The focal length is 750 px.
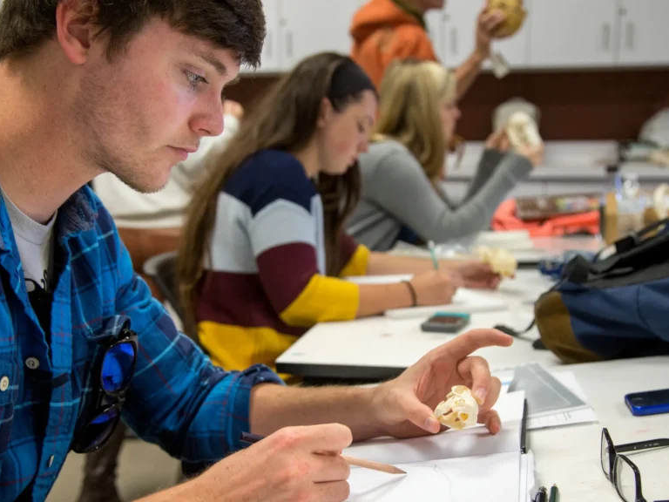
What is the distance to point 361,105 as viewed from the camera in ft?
5.99

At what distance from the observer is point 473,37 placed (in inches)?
189

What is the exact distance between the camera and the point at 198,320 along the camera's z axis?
5.63ft

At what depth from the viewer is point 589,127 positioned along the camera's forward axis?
500cm

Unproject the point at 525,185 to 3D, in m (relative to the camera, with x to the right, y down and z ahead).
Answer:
(1.16, -0.40, 4.56)

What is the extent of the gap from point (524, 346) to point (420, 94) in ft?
4.74

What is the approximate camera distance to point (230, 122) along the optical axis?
100 inches

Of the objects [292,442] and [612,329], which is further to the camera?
[612,329]

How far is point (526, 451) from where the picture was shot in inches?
34.1

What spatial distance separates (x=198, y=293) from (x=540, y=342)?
0.79m

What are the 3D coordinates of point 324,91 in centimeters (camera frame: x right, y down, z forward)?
(-2, -37, 177)

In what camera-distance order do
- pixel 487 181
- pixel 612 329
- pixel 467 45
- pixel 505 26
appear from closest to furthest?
pixel 612 329 → pixel 487 181 → pixel 505 26 → pixel 467 45

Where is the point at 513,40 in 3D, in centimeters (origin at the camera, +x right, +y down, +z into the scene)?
(112, -131, 468)

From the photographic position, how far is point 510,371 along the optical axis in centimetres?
115

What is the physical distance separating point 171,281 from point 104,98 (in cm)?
108

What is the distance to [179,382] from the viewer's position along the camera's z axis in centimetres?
107

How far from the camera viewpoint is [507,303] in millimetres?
1675

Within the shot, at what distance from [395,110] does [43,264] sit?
6.24ft

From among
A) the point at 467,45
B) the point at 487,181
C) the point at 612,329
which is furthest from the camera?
the point at 467,45

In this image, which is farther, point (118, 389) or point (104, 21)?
point (118, 389)

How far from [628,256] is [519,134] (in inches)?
70.2

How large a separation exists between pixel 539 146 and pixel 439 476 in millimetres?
2191

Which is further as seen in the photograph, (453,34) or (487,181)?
(453,34)
